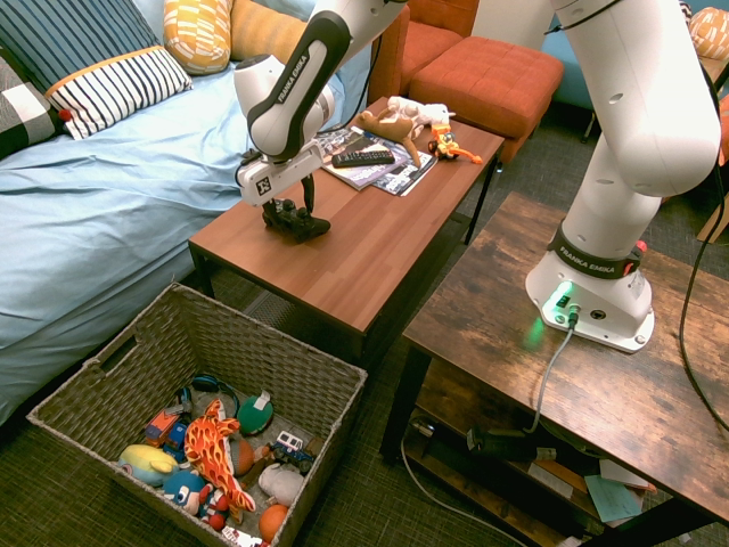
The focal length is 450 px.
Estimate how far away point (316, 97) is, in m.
0.663
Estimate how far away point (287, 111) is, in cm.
68.3
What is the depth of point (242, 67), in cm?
76.1
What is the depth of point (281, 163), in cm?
88.3
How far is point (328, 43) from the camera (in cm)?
60.9
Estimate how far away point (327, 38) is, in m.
0.605
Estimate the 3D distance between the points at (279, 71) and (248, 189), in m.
0.223
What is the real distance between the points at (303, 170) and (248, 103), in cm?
19.1
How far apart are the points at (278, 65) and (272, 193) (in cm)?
24.2
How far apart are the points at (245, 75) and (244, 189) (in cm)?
20.8
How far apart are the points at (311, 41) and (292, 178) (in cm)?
34.7
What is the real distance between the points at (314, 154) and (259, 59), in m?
0.231
